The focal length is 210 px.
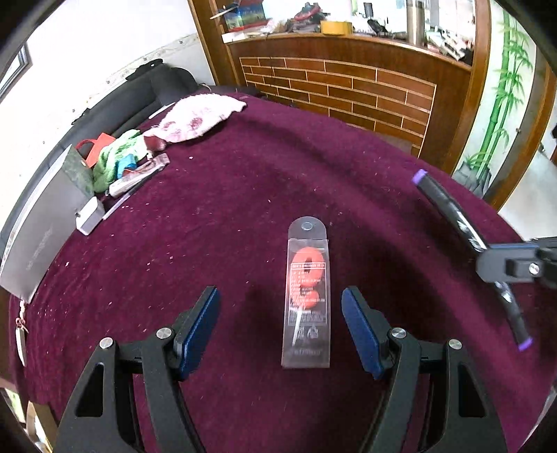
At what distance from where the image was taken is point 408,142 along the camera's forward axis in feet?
2.008

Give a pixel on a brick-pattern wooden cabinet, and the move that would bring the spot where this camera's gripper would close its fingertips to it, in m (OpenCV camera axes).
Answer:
(347, 87), offset (0.241, -0.556, 0.463)

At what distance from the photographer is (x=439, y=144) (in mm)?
534

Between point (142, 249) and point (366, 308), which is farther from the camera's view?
point (142, 249)

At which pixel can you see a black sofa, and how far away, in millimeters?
[149, 87], 865 millimeters

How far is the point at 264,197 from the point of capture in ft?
0.630

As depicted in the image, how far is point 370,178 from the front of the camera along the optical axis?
0.591 ft

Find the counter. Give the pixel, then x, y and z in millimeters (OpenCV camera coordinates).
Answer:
[243, 209], at (-32, -24, 189)

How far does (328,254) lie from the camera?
152mm

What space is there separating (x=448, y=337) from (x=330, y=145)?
209 mm

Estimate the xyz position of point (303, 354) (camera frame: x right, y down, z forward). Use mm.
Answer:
(15, 74, 119)

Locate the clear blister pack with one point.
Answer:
(306, 296)

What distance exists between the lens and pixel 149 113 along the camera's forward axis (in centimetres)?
93.3

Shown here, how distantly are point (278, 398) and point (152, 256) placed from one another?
164mm

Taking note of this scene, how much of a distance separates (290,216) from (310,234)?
0.030m

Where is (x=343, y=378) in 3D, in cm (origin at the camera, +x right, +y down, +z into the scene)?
(4.0, 8.8, 10.7)

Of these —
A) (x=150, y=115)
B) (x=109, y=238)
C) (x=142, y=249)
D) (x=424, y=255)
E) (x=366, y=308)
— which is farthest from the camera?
(x=150, y=115)

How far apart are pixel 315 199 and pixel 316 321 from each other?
0.101 m

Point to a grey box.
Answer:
(41, 230)

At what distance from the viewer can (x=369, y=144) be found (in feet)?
0.672

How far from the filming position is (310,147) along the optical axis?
0.704 feet

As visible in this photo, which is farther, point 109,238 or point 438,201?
point 109,238
